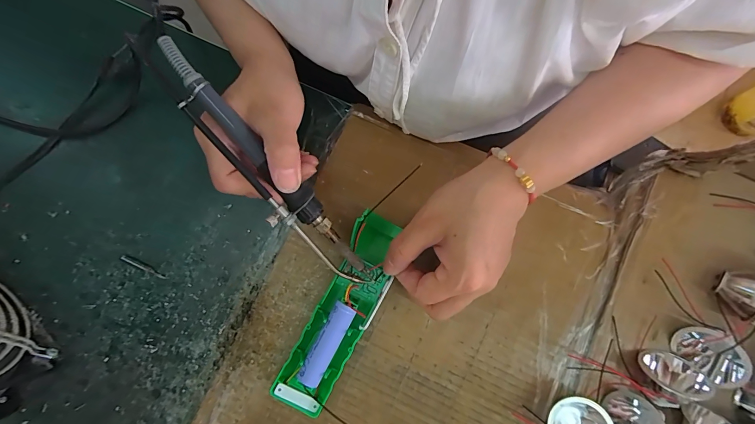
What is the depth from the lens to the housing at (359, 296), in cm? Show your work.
Edge pixels: (390, 221), (295, 409)
True span across the line of sight ≈ 16.2 cm
Apparent span = √((390 - 295)² + (409 - 221)²) = 211 px
Focal length ≈ 350 px
Depth = focal length × true span / apparent span = 350 × 16.2 / 211 = 26.9 cm
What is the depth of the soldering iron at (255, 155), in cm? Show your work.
Edge pixels: (157, 43), (373, 279)
True span across the line of sight ≈ 21.7 cm
Apparent span = √((373 - 157)² + (279 - 43)²) = 320 px
Depth = focal length × true span / apparent span = 350 × 21.7 / 320 = 23.7 cm
